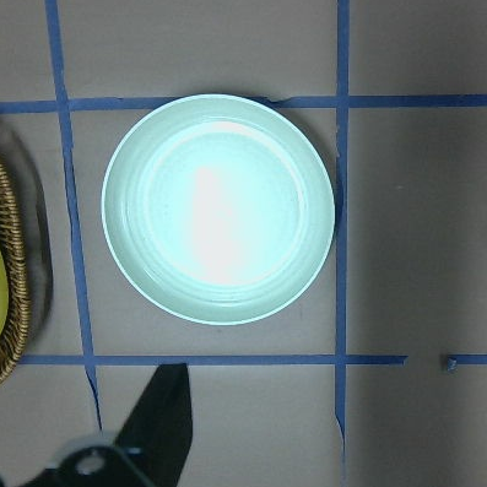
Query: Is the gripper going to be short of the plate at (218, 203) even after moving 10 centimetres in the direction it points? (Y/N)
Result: Y
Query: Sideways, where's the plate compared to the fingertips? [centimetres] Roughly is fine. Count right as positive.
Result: -11
